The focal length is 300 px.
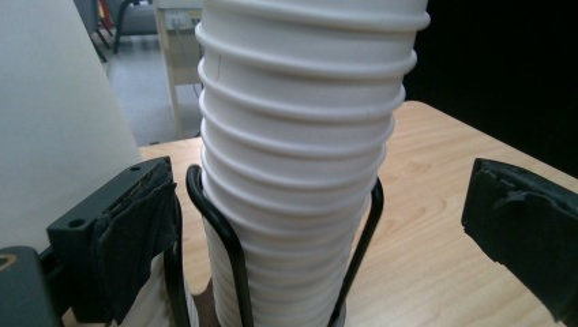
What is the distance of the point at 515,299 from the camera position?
9.72 inches

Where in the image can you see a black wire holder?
(228, 239)

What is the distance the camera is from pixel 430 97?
1381 millimetres

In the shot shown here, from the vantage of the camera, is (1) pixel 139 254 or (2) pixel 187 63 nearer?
(1) pixel 139 254

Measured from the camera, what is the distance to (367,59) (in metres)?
0.090

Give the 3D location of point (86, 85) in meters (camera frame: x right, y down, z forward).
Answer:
(-0.060, -0.023, 0.087)

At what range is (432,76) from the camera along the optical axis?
1341 millimetres

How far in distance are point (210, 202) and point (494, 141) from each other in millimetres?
513

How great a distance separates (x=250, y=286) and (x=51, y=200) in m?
0.103

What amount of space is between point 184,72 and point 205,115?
1.488 metres

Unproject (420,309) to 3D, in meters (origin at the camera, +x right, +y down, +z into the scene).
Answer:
(0.105, 0.117, 0.234)

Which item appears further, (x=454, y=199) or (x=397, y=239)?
(x=454, y=199)

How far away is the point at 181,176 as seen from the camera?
357 mm

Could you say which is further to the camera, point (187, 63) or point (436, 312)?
point (187, 63)

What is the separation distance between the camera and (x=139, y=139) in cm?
165.8

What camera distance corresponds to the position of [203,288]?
239mm

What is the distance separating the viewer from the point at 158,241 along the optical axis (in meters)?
0.080

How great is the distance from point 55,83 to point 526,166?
530 mm
